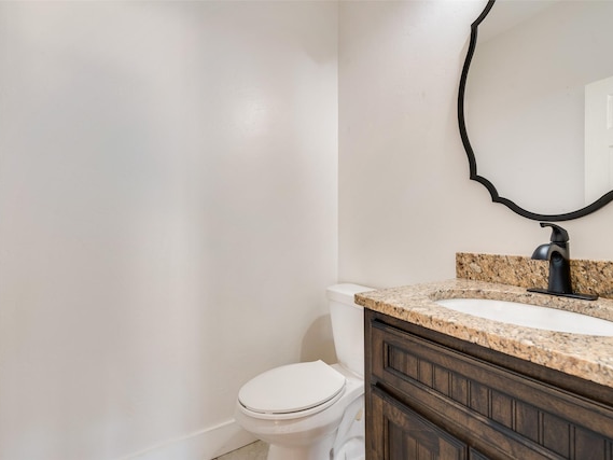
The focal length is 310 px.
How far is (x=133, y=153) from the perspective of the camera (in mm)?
1340

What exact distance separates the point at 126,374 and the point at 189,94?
4.26 feet

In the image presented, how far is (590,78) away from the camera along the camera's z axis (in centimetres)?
92

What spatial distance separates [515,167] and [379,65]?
0.91 metres

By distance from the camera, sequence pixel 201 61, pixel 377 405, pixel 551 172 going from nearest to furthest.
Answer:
pixel 377 405
pixel 551 172
pixel 201 61

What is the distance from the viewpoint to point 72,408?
1.23m

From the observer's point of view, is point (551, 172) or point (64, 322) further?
point (64, 322)

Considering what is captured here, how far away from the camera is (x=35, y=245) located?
3.85ft

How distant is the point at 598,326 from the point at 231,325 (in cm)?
140

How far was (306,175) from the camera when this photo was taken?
5.95 ft

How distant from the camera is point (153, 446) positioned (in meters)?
1.38

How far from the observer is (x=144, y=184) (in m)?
1.37

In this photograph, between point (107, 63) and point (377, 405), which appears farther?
point (107, 63)

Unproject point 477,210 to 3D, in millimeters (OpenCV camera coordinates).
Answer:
(675, -77, 1203)

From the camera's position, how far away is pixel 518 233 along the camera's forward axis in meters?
1.08

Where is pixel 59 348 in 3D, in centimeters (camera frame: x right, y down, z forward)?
(-97, 47, 121)

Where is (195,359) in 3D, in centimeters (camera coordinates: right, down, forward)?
(-54, 62, 148)

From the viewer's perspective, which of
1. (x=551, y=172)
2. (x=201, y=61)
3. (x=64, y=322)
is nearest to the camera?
(x=551, y=172)

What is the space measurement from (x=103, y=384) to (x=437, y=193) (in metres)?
1.64

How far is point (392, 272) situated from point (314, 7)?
5.33 feet

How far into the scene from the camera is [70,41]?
47.8 inches

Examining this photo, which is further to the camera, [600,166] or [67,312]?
[67,312]

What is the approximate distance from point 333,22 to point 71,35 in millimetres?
1405
